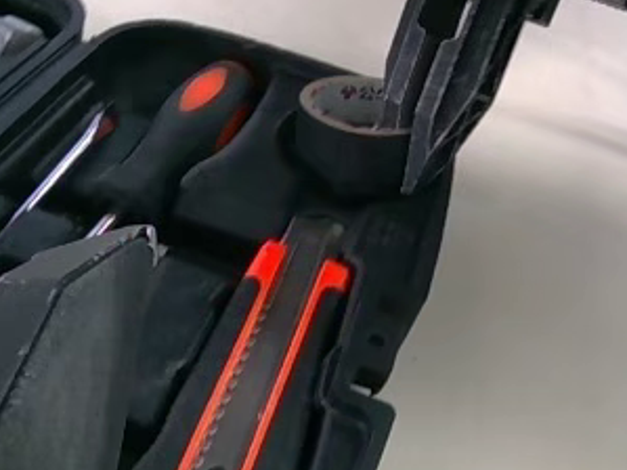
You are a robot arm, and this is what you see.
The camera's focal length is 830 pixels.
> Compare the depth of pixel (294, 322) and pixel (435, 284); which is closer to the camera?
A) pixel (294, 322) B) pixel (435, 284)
A)
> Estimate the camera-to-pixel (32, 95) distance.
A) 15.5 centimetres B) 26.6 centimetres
B)
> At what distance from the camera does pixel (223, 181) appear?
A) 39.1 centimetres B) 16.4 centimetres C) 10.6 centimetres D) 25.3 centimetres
D)
